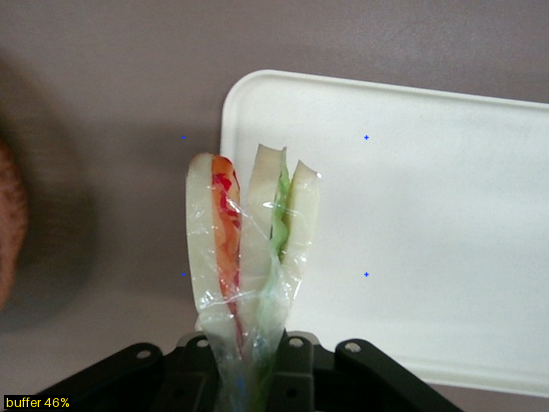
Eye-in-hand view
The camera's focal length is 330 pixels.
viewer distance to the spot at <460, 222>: 277 mm
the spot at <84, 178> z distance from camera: 284 mm
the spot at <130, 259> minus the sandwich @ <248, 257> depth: 181 mm
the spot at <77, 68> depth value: 254 mm
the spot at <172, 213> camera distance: 291 mm
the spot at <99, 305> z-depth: 329 mm
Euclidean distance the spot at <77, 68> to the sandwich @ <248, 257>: 228 mm
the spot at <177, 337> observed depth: 339 mm
